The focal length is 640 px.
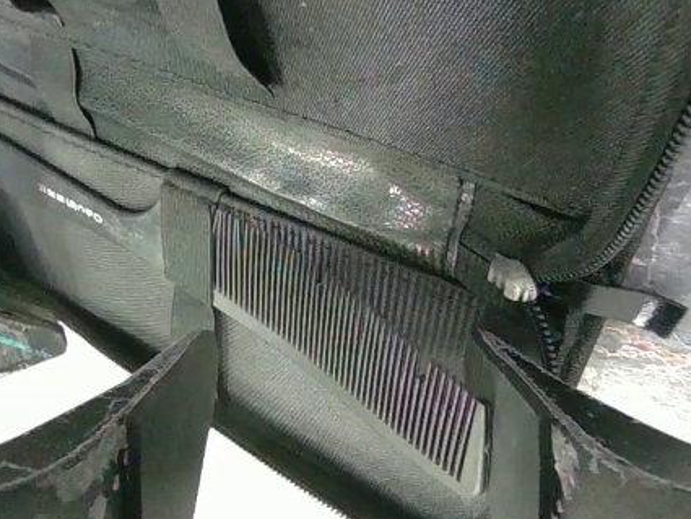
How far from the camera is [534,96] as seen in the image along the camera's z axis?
10.1cm

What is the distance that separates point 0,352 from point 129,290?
0.188 ft

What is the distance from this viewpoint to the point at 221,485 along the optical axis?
25.4 cm

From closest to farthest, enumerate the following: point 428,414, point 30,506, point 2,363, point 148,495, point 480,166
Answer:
point 30,506 → point 148,495 → point 480,166 → point 428,414 → point 2,363

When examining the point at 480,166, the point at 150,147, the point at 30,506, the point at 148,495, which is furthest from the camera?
the point at 150,147

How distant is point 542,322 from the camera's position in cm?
13.0

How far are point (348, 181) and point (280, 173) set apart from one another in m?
0.019

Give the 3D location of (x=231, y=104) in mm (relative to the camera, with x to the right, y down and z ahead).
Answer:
(-27, -36, 150)

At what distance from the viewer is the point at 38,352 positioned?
23.5 centimetres

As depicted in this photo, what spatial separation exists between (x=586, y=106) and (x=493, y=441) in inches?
2.67

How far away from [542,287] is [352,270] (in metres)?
0.046

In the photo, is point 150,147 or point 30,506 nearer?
point 30,506

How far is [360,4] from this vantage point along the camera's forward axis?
0.346ft

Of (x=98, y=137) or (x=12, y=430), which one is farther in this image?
(x=12, y=430)

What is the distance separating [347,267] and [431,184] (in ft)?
0.108

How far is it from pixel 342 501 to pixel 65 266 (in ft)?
0.417

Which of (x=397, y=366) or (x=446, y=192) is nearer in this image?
(x=446, y=192)

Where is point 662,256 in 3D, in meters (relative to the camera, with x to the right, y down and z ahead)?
(0.063, -0.001, 0.125)

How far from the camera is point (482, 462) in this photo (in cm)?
14.8

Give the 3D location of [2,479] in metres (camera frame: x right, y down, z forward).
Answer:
(-0.038, 0.024, 0.070)

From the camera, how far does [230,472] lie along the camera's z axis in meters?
0.246

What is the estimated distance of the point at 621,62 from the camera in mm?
87

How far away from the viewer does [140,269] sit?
0.203 m
